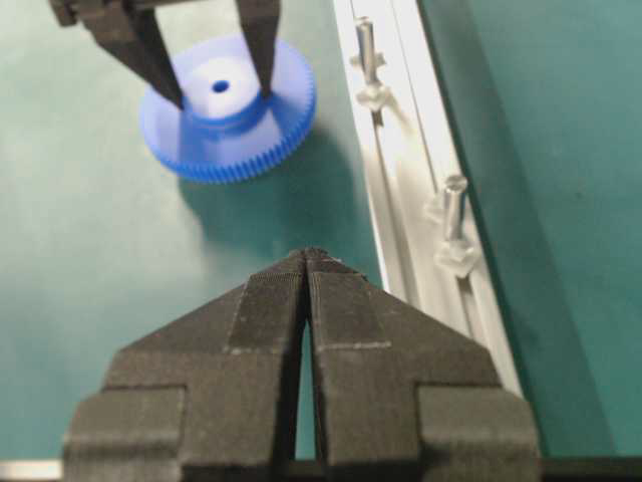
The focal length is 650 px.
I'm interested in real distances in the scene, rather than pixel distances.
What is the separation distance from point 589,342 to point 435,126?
164 mm

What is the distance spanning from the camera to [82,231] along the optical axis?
461 millimetres

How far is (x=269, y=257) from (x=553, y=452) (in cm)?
20.4

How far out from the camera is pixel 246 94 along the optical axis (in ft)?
1.320

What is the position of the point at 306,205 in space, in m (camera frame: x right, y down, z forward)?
(-0.007, -0.031, 0.441)

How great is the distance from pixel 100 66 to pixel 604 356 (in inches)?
17.15

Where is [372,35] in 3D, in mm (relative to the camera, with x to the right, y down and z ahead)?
(35, -134, 406)

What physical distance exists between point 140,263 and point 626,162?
32.5 centimetres

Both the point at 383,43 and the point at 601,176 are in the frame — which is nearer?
the point at 601,176

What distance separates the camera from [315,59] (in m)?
0.503

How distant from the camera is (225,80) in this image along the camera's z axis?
41.3 cm

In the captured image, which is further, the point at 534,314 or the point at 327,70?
the point at 327,70

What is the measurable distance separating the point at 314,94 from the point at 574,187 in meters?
0.175

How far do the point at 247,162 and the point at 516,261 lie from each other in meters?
0.173

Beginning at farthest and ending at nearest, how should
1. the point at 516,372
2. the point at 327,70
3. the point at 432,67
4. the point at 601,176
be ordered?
the point at 327,70
the point at 432,67
the point at 601,176
the point at 516,372

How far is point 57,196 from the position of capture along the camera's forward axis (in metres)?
0.480

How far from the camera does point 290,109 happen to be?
15.81 inches

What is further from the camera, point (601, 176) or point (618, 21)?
point (618, 21)

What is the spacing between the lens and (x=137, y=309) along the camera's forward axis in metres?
0.424

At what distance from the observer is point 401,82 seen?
44.4 centimetres

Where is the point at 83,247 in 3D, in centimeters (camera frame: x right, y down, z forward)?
(-16.3, -0.2, 45.5)

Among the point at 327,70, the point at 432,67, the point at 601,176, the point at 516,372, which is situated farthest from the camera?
the point at 327,70

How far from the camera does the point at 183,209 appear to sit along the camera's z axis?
0.456 m
